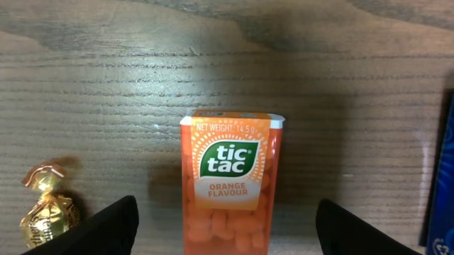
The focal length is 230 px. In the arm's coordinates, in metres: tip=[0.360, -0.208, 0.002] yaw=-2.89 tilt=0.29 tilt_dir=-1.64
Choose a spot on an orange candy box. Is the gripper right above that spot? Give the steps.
Orange candy box: at (228, 191)
Spot straight below the gripper: (222, 213)
Offset right in the picture ≈ 0.003 m
Offset up in the picture ≈ 0.014 m
Picture right, in the arm's axes = (cos(yaw), sin(yaw)) = (cos(-2.89), sin(-2.89)) = (-0.969, -0.249)
Picture up, in the arm's axes = (-sin(yaw), cos(yaw)) = (0.249, -0.969)
Move = offset right * picture right + offset up * picture up = 0.003 * (-0.969, -0.249) + 0.014 * (0.249, -0.969) = (0.001, -0.014) m
New position = tip + move = (0.360, -0.208) + (0.001, -0.014) = (0.361, -0.222) m
Length of the move = sqrt(0.001^2 + (-0.014)^2) = 0.014 m
Lined up (within 0.02 m)? 0.014 < 0.02, so yes
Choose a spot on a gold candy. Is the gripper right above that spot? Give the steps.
Gold candy: at (43, 205)
Spot straight below the gripper: (222, 213)
Offset right in the picture ≈ -0.077 m
Offset up in the picture ≈ 0.001 m
Picture right, in the arm's axes = (cos(yaw), sin(yaw)) = (cos(-2.89), sin(-2.89)) = (-0.969, -0.249)
Picture up, in the arm's axes = (-sin(yaw), cos(yaw)) = (0.249, -0.969)
Move = offset right * picture right + offset up * picture up = -0.077 * (-0.969, -0.249) + 0.001 * (0.249, -0.969) = (0.075, 0.018) m
New position = tip + move = (0.360, -0.208) + (0.075, 0.018) = (0.435, -0.190) m
Length of the move = sqrt(0.075^2 + 0.018^2) = 0.077 m
Lined up (within 0.02 m)? 0.077 >= 0.02, so no
